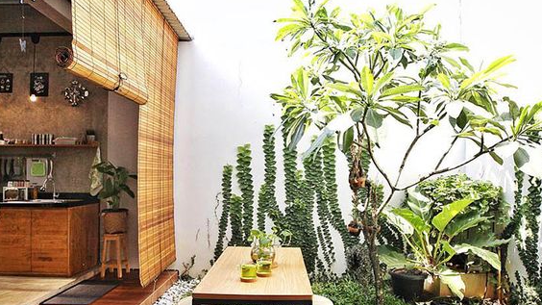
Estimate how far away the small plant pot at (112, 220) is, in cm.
504.7
